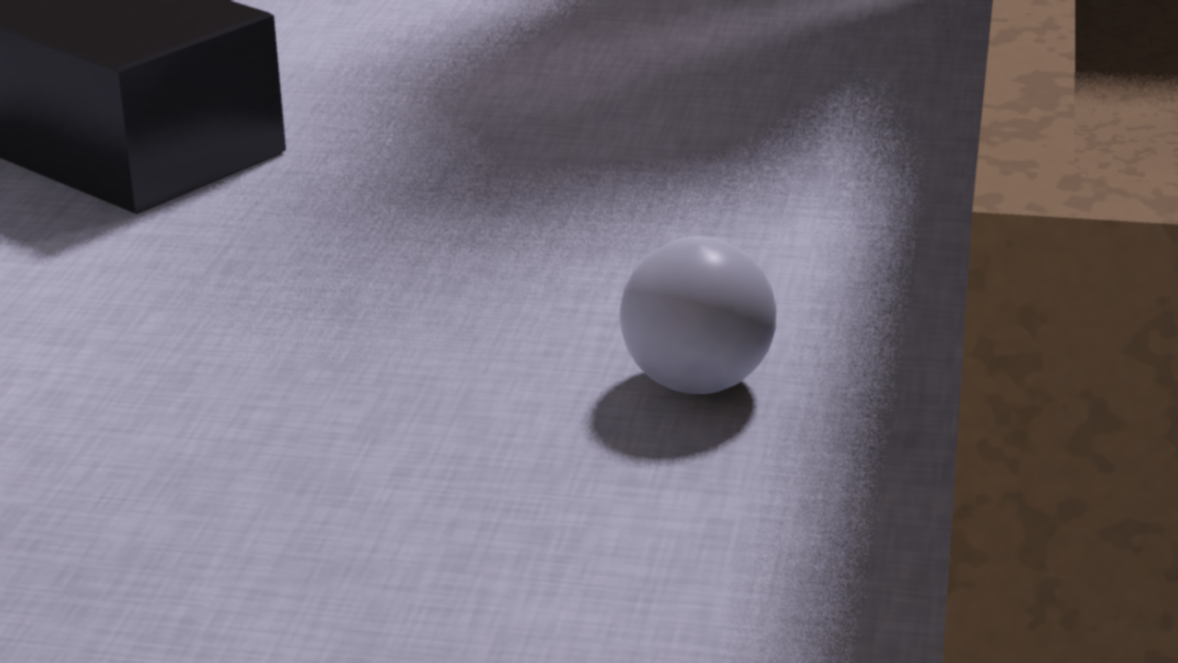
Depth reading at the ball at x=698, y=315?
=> Approximately 0.352 meters.
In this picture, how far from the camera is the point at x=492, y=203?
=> Approximately 0.436 meters.
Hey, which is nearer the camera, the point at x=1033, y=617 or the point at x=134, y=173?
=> The point at x=1033, y=617.
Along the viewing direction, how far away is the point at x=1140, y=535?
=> Approximately 0.153 meters.
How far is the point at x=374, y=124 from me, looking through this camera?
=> Approximately 0.471 meters.
